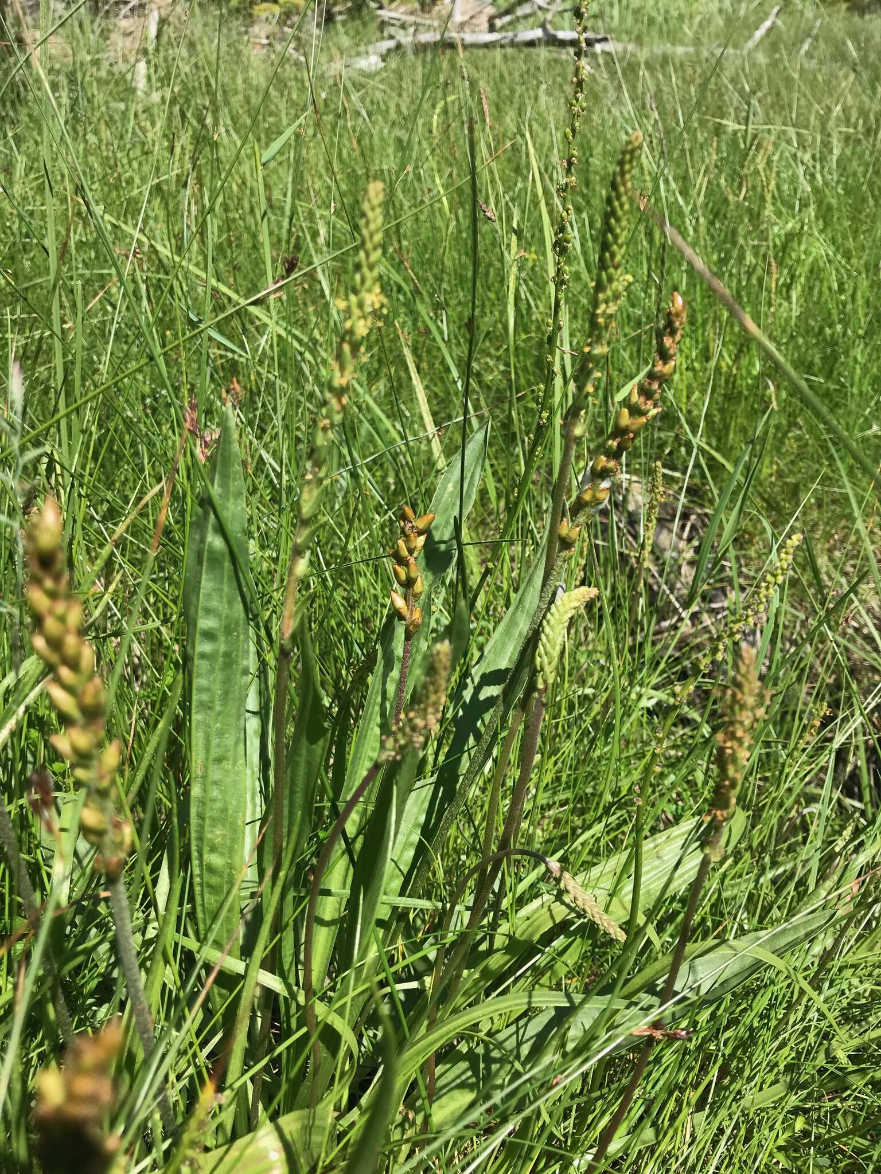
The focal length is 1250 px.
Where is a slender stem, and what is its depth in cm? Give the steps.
Pixel: (279, 801)
Endpoints: (255, 1125), (297, 547)
Size in the image = √((297 − 255)² + (1125 − 547)²) = 580 px
Physical size ≈ 15.2 cm
Distance from the camera = focal length × physical size ÷ size in the image = 1250 × 15.2 ÷ 580 = 32.8 cm
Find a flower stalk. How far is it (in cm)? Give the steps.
Pixel: (87, 741)
Endpoints: (45, 501), (167, 1131)
Size in the image = √((167 − 45)² + (1131 − 501)²) = 642 px
Physical size ≈ 12.3 cm
Distance from the camera = focal length × physical size ÷ size in the image = 1250 × 12.3 ÷ 642 = 23.9 cm
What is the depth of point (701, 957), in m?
0.411
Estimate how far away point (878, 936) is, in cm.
47.6
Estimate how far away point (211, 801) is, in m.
0.407
